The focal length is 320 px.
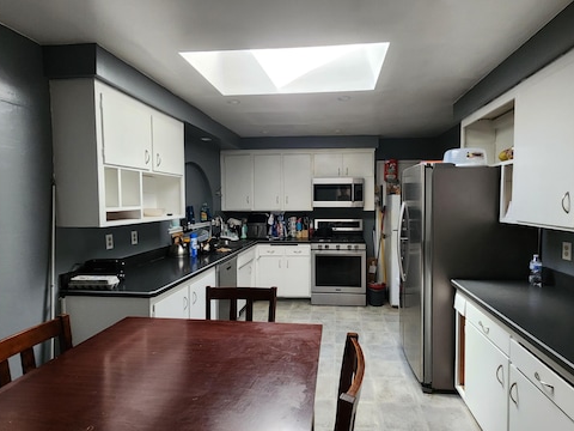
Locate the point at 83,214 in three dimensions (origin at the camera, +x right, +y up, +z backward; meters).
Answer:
(-1.27, 0.00, -2.12)

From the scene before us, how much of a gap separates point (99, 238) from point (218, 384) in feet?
6.31

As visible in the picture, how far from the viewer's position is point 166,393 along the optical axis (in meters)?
1.01

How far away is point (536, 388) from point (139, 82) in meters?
2.90

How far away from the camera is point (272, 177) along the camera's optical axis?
479cm

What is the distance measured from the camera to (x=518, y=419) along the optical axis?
4.71 feet

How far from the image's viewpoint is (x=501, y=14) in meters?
1.54

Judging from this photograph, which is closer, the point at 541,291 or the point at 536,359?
the point at 536,359

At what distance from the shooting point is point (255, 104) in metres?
3.12

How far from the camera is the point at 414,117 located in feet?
11.6

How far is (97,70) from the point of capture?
2012 mm

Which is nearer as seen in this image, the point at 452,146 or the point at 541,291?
the point at 541,291

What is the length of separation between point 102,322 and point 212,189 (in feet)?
8.66

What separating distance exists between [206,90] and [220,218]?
7.74ft

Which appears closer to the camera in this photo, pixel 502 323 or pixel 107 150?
pixel 502 323

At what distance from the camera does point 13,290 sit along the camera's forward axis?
74.4 inches

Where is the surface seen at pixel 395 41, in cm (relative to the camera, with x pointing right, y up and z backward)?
(62, 100, -182)

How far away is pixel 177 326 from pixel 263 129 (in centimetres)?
317

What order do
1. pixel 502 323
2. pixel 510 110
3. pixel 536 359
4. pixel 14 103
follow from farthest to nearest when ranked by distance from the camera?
pixel 510 110
pixel 14 103
pixel 502 323
pixel 536 359

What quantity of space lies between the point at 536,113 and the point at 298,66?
5.92ft

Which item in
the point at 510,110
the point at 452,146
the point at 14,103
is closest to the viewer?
the point at 14,103

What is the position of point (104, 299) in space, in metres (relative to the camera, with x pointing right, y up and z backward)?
(-1.16, -0.54, -2.16)

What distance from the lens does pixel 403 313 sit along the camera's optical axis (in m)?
2.93
